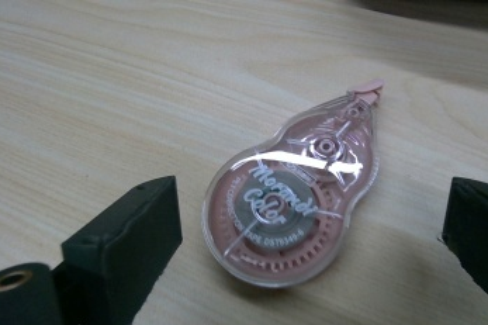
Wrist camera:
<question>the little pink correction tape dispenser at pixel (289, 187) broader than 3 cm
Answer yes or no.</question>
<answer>Yes</answer>
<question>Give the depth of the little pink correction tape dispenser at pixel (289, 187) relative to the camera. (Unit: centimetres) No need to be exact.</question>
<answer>11 cm</answer>
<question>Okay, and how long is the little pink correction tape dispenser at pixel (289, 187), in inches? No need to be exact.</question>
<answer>3 in</answer>
